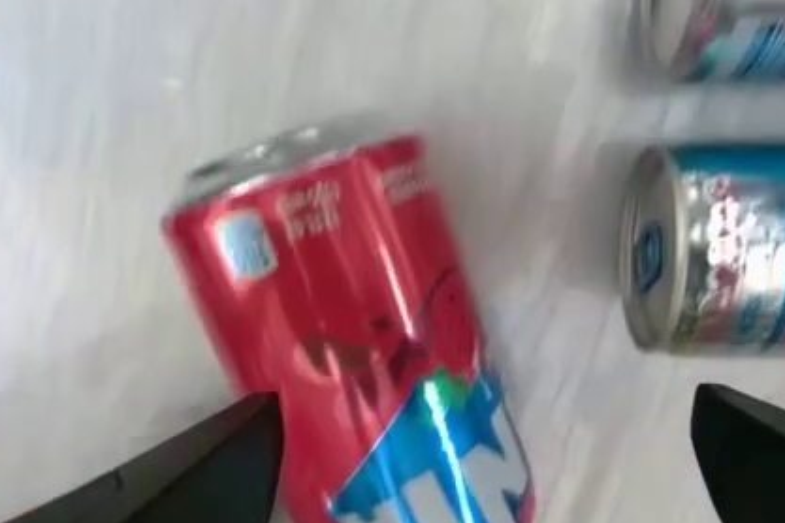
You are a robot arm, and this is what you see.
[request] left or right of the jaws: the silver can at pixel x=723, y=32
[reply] right
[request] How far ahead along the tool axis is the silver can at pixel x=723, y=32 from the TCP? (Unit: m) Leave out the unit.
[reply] 0.041
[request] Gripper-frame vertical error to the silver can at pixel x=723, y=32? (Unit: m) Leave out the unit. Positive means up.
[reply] 0.068
